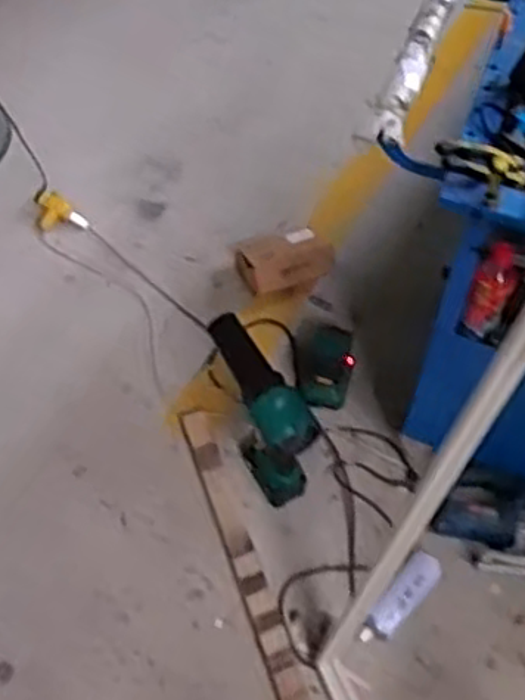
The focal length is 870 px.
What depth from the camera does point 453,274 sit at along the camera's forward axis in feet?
4.239

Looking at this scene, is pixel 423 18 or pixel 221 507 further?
pixel 221 507

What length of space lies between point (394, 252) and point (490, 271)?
864 millimetres

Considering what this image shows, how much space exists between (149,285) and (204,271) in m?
0.131

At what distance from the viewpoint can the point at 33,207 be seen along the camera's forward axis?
6.973 feet

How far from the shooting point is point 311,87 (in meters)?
2.762

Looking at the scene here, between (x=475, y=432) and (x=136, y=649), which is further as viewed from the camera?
(x=136, y=649)

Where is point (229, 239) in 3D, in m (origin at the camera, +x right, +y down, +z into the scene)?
(-0.087, -0.291, 2.256)

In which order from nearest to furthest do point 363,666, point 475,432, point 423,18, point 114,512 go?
point 475,432
point 423,18
point 363,666
point 114,512

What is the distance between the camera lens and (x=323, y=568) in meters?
1.619

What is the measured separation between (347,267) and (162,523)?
805 mm

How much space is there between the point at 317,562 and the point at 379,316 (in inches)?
28.57

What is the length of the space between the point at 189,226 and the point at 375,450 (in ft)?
2.535

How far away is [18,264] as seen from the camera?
2061 mm

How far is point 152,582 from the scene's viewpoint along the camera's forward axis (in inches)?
63.86

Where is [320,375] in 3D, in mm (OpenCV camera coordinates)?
(123, 50, 1847)

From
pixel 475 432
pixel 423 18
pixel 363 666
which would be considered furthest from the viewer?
pixel 363 666

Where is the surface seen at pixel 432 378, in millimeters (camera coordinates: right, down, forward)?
(288, 45, 1479)

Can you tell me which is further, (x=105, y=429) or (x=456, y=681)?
(x=105, y=429)

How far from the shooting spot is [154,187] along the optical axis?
7.189 feet

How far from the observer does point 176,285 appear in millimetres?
2005

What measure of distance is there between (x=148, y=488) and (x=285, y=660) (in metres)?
0.411

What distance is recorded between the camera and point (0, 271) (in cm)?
206.9
